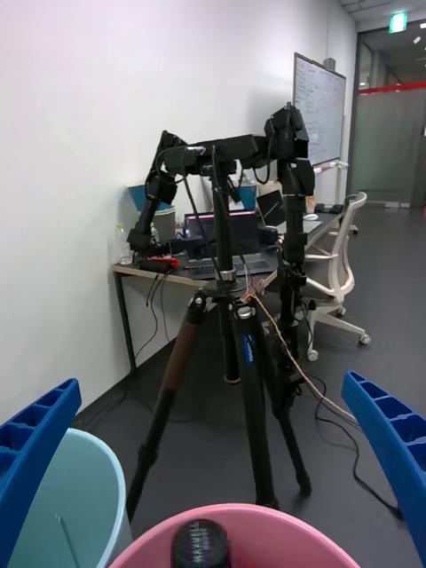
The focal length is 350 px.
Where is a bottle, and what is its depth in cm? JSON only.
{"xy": [122, 249], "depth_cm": 182.5}
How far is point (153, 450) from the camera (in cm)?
87.6
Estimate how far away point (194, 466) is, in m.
1.395
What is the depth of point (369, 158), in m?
5.864
